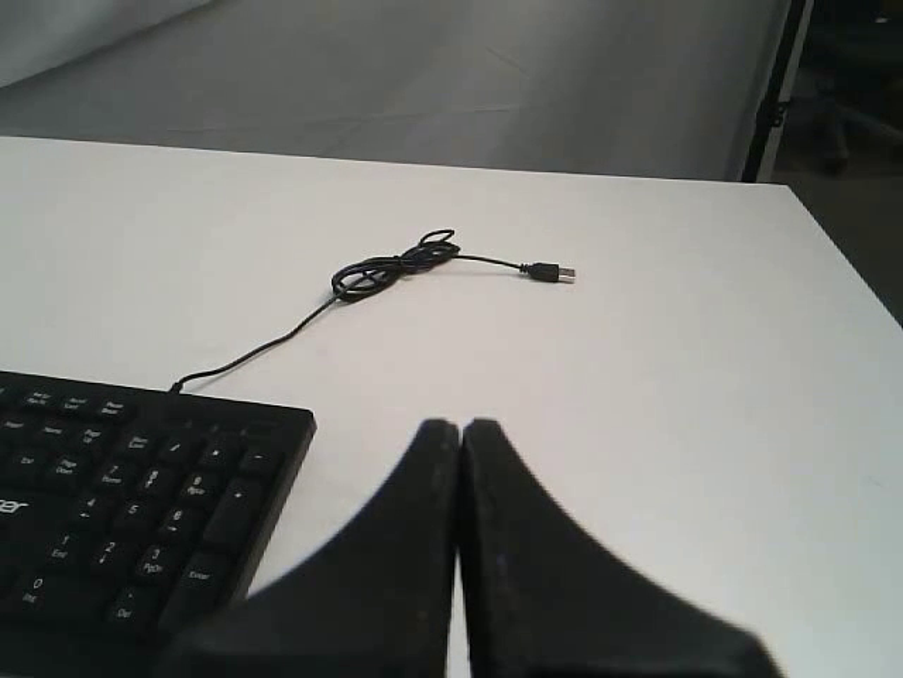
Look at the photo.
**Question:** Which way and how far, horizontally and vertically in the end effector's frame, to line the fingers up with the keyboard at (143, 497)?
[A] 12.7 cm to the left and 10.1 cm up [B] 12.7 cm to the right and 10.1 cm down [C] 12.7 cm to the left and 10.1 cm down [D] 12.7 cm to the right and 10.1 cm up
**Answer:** C

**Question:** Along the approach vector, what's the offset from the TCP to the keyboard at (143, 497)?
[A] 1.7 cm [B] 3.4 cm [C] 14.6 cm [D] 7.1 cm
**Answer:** C

